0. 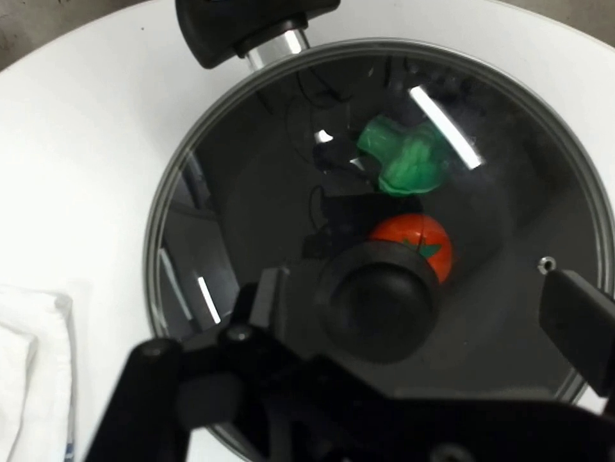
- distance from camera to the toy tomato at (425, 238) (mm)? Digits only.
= 330
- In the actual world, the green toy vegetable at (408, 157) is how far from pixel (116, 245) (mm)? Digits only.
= 233
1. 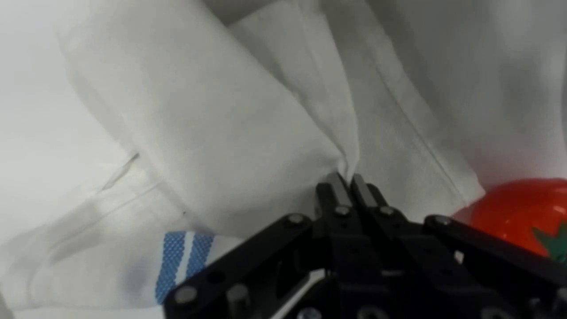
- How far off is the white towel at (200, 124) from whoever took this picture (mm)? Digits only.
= 166
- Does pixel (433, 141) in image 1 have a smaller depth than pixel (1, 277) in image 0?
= Yes.
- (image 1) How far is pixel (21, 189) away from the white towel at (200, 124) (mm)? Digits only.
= 131
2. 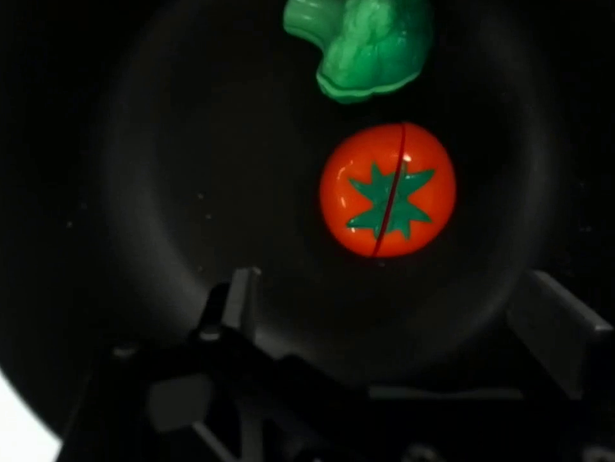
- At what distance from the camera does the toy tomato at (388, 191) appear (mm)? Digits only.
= 192
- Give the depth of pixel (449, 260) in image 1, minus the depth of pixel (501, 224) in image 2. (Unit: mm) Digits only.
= -127
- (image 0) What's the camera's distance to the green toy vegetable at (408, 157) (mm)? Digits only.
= 317
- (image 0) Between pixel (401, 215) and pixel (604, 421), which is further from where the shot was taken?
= pixel (401, 215)
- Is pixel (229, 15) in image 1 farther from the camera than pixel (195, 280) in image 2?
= No.
